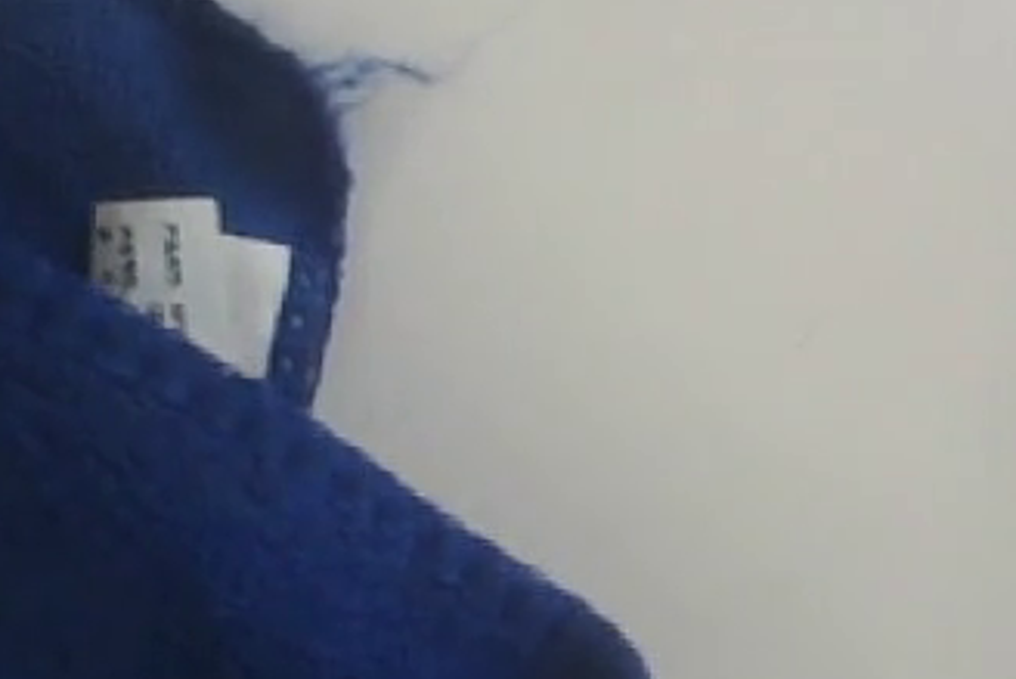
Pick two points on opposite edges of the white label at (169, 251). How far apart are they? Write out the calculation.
Physical size ≈ 2.1 cm
Edge pixels: (96, 208), (276, 316)
Size in the image = √((276 - 96)² + (316 - 208)²) = 210 px
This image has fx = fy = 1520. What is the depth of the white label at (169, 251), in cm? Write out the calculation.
Distance = focal length · physical size / size in the image = 1520 · 2.1 / 210 = 15.2 cm
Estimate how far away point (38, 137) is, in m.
0.163
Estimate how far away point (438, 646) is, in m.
0.141
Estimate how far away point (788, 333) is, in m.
0.182
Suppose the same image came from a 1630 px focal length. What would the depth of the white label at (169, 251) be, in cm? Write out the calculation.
Distance = focal length · physical size / size in the image = 1630 · 2.1 / 210 = 16.3 cm
